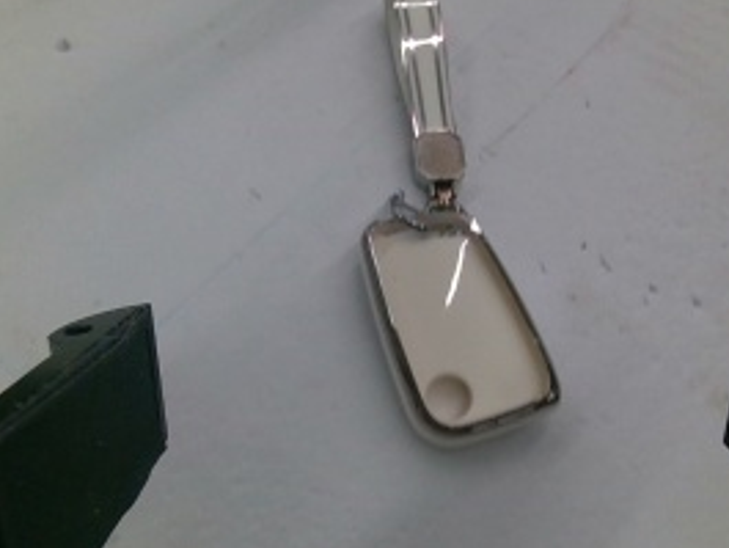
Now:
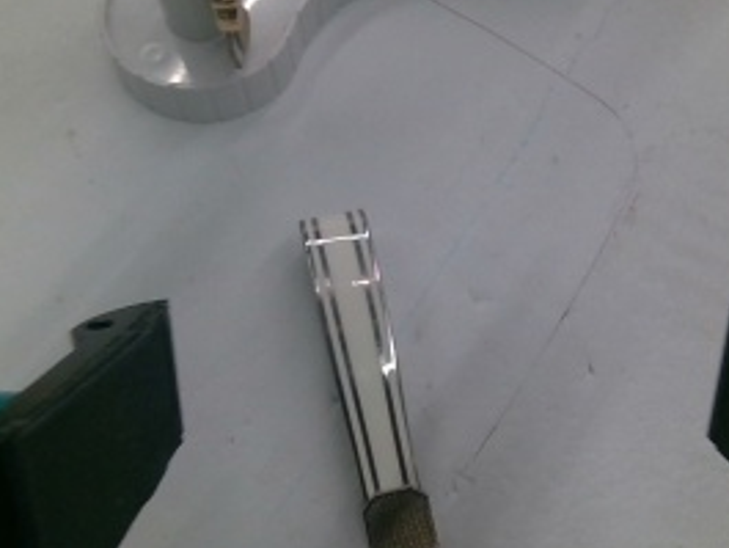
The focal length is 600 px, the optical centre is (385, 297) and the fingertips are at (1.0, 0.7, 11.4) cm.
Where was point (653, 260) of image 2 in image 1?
[640, 49]
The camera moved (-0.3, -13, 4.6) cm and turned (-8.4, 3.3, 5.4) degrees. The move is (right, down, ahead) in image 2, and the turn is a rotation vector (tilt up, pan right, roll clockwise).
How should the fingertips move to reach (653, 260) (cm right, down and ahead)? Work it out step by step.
Same point in image 1: (640, 49)
Lens distortion: small
With the camera's turn undone = (640, 49) rotated by (8.4, -3.3, -5.4) degrees = (588, -78)
Disparity in y = -78 - 260 = -338 px
Pixels from centre = -78 - 297 = -375 px
Depth = (focal length * move down - pixels from centre * move ahead) / disparity = (600 * (-13) - (-375) * 4.6) / (-338) = (-7800 - (-1725)) / (-338) = -6075 / (-338) = 18.0 cm
Right of the camera = (x - centre x) * depth / focal length = (653 - 385) * 18.0 / 600 = 8.0 cm
Down from the camera = (y - centre y) * depth / focal length = (260 - 297) * 18.0 / 600 = -1.1 cm
Offset = (right, down, depth) - fingertips = (8.0, -1.1, 18.0) - (1.0, 0.7, 11.4) = (7.0, -1.8, 6.6) cm
Between the fingers? no
